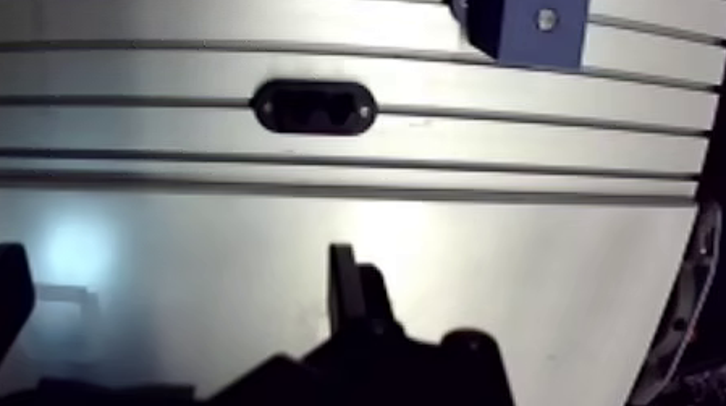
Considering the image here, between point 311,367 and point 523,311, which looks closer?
point 311,367

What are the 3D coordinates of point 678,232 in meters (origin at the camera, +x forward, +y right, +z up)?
(0.631, 0.355, -0.034)

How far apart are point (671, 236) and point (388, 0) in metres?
0.406

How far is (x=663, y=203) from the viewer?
0.616 m

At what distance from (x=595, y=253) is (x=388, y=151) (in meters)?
0.255

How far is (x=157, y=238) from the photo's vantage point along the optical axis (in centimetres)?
54.2

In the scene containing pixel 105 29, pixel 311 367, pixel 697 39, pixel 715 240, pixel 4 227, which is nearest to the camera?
pixel 311 367

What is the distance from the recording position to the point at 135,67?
19.20 inches

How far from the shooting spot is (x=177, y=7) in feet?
1.550

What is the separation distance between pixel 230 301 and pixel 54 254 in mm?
178

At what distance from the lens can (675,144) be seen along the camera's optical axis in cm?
59.7

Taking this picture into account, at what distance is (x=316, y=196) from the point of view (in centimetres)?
55.0

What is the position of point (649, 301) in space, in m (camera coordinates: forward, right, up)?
(0.666, 0.338, -0.115)

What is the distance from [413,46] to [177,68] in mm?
201

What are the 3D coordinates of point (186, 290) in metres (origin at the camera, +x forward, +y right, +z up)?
(0.569, -0.166, -0.084)

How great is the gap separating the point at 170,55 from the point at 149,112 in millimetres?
54

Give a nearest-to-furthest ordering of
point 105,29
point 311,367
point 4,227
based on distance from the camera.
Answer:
point 311,367
point 105,29
point 4,227

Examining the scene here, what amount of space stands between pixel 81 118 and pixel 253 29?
170 millimetres

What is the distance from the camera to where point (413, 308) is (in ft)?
2.020

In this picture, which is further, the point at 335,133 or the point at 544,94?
the point at 544,94

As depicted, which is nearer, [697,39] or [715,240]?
[697,39]

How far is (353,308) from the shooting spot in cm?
13.5

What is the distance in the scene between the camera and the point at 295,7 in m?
0.489
